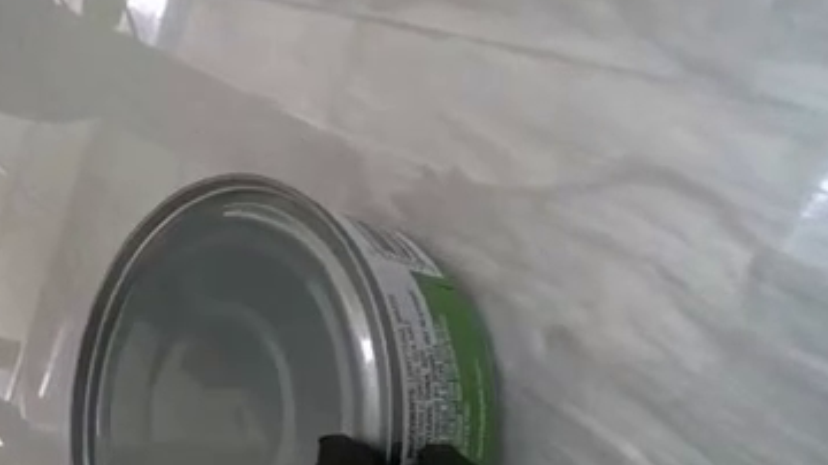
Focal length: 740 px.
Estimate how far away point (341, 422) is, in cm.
10.5
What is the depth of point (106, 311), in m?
0.139
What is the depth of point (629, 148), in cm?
11.7
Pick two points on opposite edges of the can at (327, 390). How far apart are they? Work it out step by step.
True size: about 7.9 cm
Opposite edges: (71, 408), (493, 380)
Size in pixels = sqrt((493 - 71)^2 + (408 - 380)^2) = 423 px
